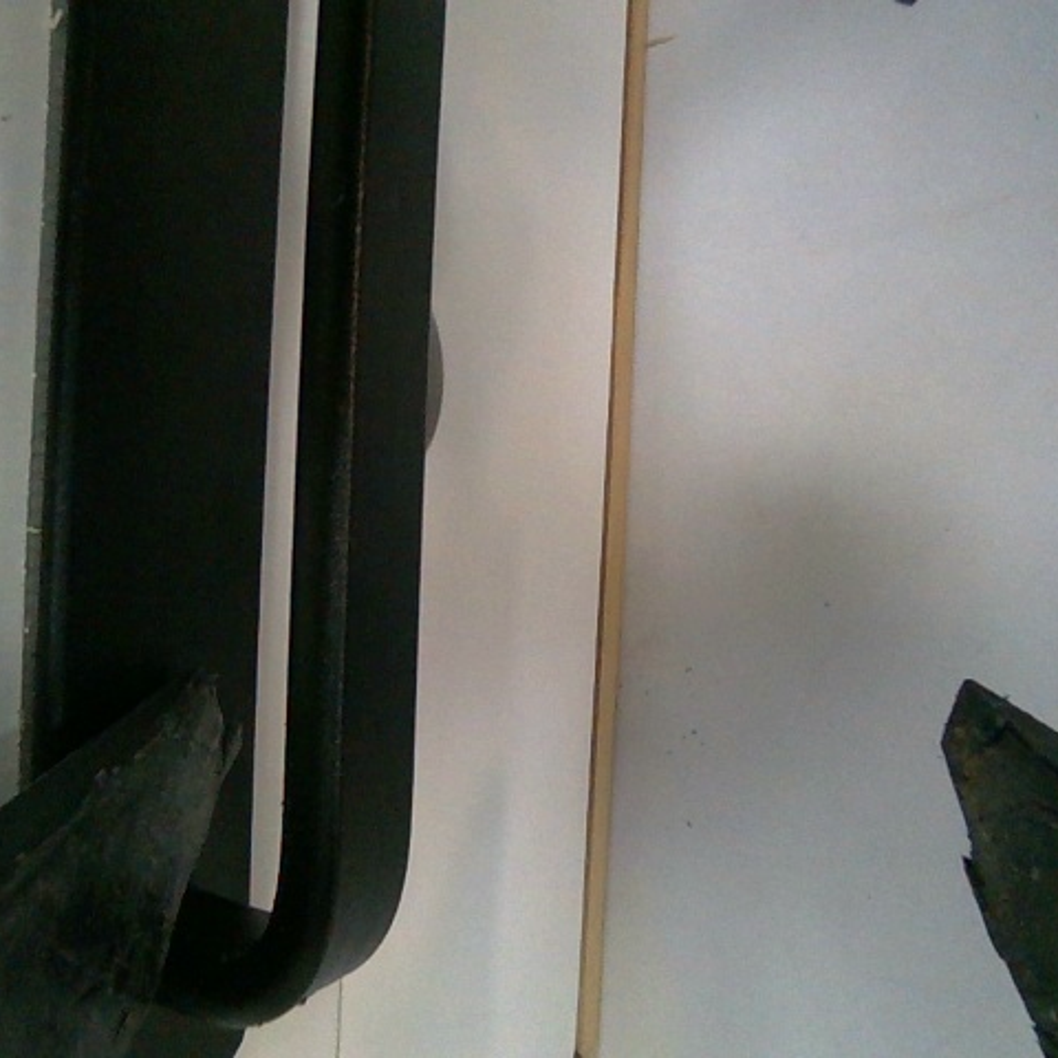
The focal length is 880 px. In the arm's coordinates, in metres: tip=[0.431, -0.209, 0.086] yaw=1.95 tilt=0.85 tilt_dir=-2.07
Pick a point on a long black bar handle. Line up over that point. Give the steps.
Long black bar handle: pixel (369, 441)
Going straight down, the gripper lands at: (840, 679)
Offset right in the picture: about -0.004 m
Offset up in the picture: about 0.028 m
Picture right, in the arm's axes = (cos(yaw), sin(yaw)) = (cos(1.95), sin(1.95)) = (-0.370, 0.929)
Picture up, in the arm's axes = (-sin(yaw), cos(yaw)) = (-0.929, -0.370)
Move = offset right * picture right + offset up * picture up = -0.004 * (-0.370, 0.929) + 0.028 * (-0.929, -0.370) = (-0.025, -0.014) m
Target = tip + move = (0.431, -0.209) + (-0.025, -0.014) = (0.406, -0.223) m
Distance to move = sqrt((-0.025)^2 + (-0.014)^2) = 0.029 m
Lined up to begin with (within 0.02 m)? 0.029 >= 0.02, so no
